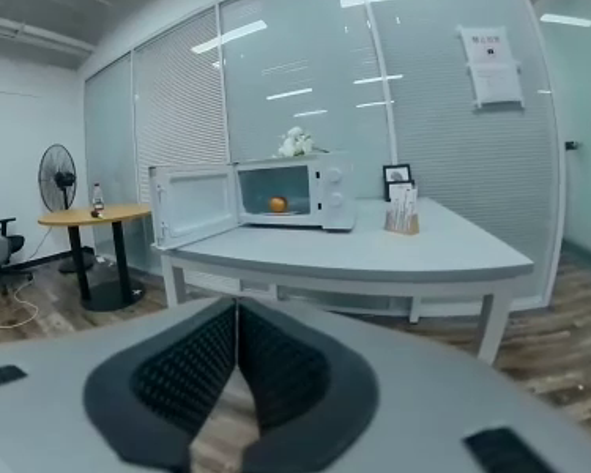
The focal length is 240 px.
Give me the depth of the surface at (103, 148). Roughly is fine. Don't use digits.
One hundred ninety-seven centimetres

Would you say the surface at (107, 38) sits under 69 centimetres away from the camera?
Nope

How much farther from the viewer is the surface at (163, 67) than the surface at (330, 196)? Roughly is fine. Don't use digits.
Seventy-six centimetres

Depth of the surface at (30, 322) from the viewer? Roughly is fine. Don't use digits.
One hundred five centimetres

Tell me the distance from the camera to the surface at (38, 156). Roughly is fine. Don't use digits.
One hundred sixty centimetres

